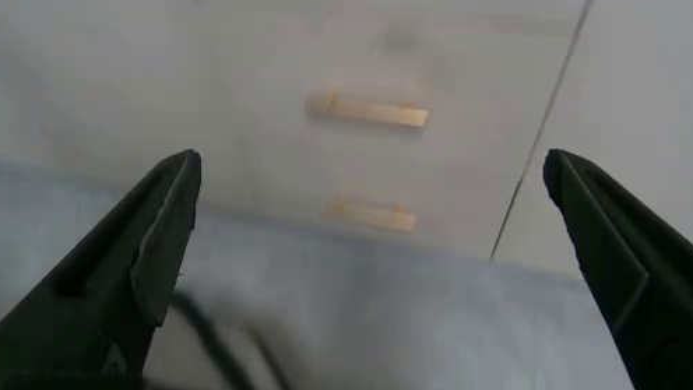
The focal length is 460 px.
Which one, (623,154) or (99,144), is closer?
(623,154)

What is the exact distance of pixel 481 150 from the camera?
58.0 cm

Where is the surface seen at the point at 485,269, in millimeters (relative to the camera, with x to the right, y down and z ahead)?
(241, 127, 801)

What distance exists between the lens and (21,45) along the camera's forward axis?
653 mm

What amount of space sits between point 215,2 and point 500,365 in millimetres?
649

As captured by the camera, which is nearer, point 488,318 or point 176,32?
point 176,32

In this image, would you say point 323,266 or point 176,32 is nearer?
point 176,32

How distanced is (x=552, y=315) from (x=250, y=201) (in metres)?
0.56

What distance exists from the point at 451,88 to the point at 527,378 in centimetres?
46.8

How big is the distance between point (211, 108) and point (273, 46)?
0.594 ft

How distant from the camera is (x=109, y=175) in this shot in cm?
94.2

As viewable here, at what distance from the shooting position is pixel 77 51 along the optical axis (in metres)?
0.63

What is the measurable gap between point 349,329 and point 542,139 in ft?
1.40

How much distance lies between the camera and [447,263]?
811 millimetres

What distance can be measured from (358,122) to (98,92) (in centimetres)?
42.5

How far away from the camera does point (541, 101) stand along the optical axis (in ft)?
1.61

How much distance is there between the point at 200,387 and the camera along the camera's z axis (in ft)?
2.37

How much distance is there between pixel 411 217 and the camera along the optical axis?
0.73 metres

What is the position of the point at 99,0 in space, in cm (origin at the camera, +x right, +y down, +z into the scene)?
(-29.9, -23.6, 53.6)

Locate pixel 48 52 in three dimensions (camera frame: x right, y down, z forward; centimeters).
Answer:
(-43.8, -21.0, 65.2)

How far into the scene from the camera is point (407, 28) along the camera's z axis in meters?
0.46
